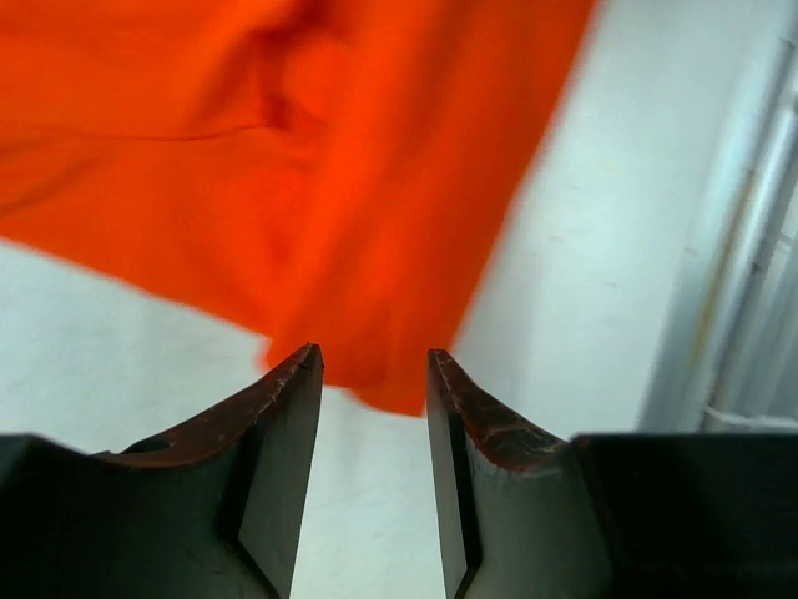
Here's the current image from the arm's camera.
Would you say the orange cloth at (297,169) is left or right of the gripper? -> The answer is left.
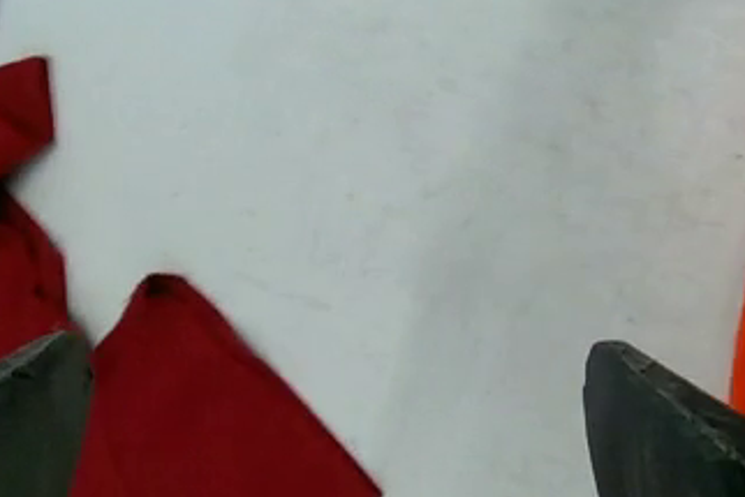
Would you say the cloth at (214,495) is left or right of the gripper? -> The answer is left.
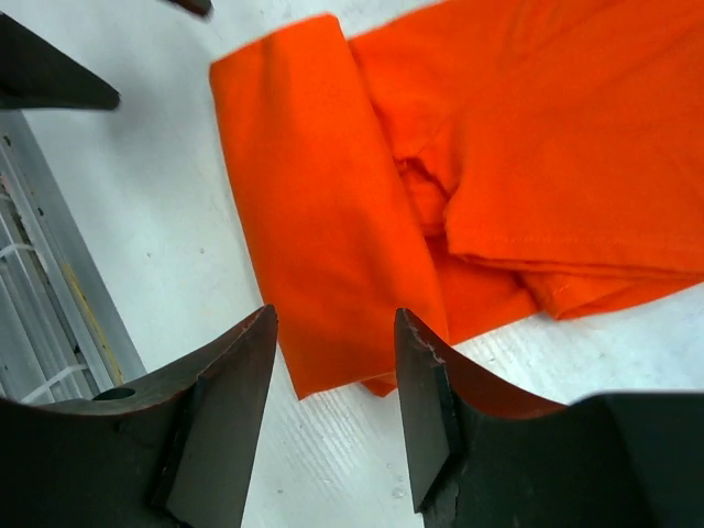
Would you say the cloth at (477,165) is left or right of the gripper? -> The answer is right.
